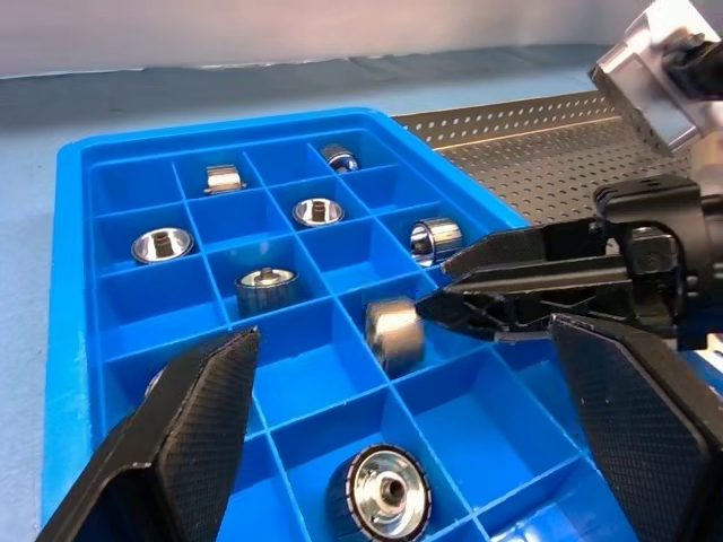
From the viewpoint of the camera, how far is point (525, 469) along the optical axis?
190 millimetres

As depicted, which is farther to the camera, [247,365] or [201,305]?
[201,305]

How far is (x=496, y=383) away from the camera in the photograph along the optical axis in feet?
0.637

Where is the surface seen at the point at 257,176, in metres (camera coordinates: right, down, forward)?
(-0.070, -0.066, 0.298)

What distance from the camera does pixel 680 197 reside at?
149 mm

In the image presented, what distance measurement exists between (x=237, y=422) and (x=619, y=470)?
7.1 centimetres

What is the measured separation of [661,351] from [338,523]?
0.413 feet

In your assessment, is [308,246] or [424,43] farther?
[424,43]

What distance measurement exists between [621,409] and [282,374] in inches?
6.60

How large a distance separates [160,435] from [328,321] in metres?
0.159

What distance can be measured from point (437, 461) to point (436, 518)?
0.89 inches

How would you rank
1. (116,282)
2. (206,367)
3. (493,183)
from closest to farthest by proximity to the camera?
(206,367)
(116,282)
(493,183)

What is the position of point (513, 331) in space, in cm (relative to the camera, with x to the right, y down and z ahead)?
(6.0, 2.2, 17.5)

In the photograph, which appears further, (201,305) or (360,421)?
(201,305)

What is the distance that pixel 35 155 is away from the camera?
14.79 inches

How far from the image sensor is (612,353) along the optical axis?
0.078m

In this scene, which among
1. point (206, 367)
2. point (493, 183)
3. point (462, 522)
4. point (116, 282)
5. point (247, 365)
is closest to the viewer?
point (206, 367)

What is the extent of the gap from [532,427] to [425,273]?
8.7cm

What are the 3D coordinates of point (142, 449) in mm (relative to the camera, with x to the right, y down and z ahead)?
(-30, 24, 61)

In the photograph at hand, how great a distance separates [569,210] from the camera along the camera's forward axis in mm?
370

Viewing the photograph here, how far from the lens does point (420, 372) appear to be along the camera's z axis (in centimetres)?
18.4

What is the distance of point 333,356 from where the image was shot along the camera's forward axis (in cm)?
22.7

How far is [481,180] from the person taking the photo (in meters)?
0.402
